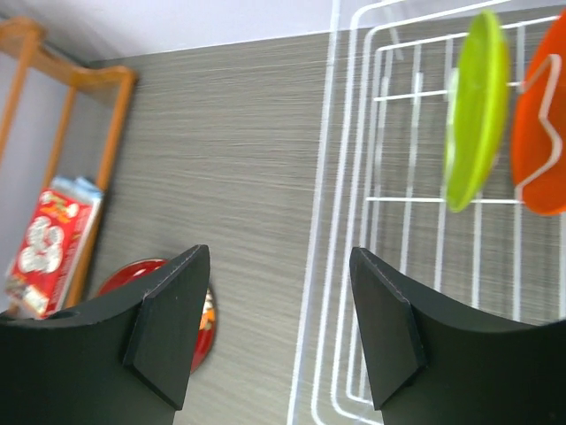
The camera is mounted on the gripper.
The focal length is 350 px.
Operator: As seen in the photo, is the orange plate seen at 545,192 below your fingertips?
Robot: No.
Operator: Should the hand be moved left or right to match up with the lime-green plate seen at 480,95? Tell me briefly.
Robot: Looks like right.
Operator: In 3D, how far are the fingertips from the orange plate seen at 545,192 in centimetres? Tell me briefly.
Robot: About 21.7 centimeters from the orange plate seen at 545,192.
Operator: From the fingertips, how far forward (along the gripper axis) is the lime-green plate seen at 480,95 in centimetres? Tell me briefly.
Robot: 12.0 centimeters ahead.
